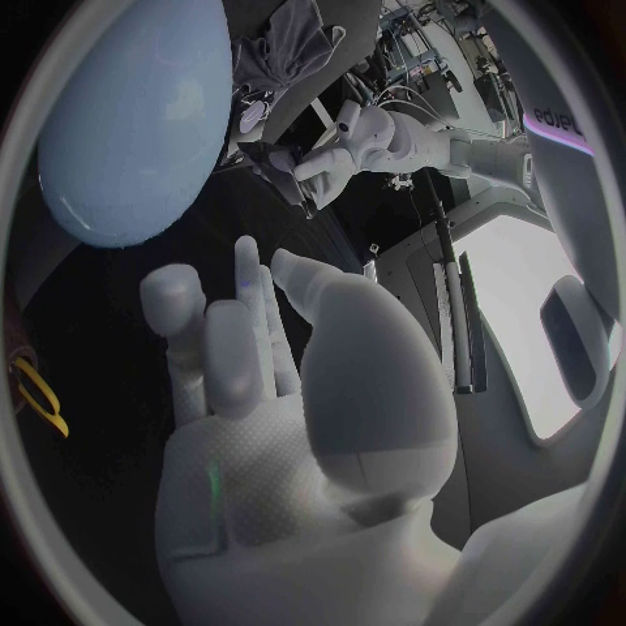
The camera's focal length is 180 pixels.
Question: i need the depth for the spot at [192, 224]
I need it in inches. Format: JSON
Answer: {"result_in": 26.6}

Question: i need the depth for the spot at [228, 189]
I need it in inches. Format: JSON
Answer: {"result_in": 37.3}

Question: i need the depth for the spot at [292, 326]
I need it in inches. Format: JSON
Answer: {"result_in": 41.0}

